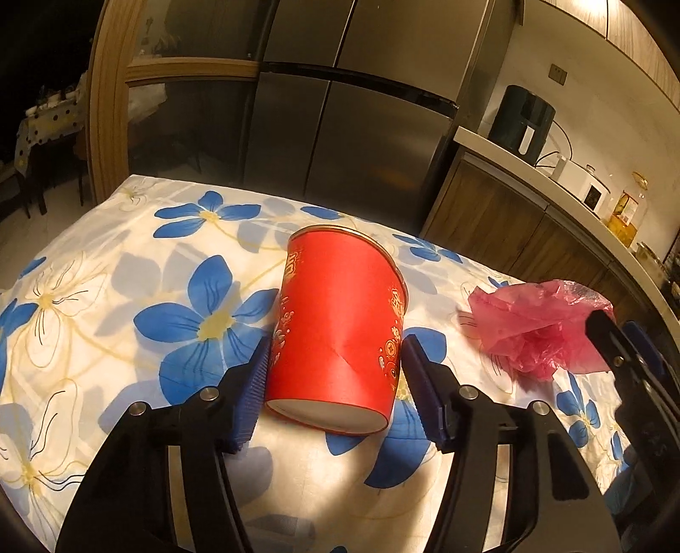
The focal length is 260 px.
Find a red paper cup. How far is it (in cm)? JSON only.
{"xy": [334, 361], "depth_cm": 8.8}
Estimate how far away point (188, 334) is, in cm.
12.4
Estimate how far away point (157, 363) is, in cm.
10.4
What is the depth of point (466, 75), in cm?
42.9
